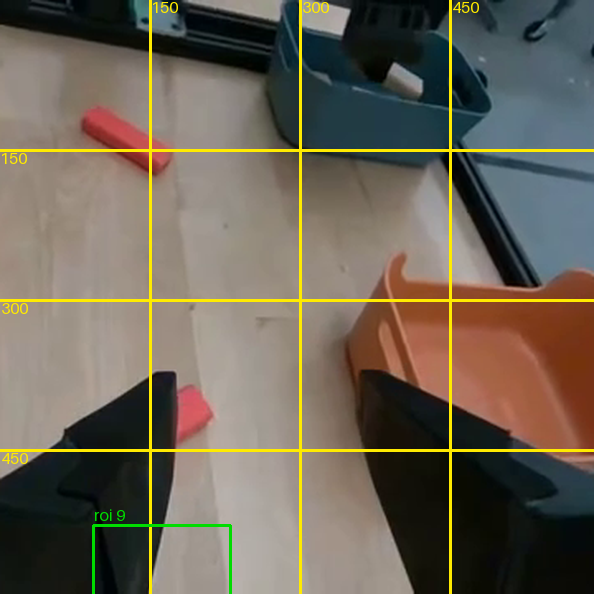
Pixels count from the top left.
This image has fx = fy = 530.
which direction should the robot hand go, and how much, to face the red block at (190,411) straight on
Left: 3 cm, down: 12 cm.
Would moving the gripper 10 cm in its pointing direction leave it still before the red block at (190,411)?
Yes.
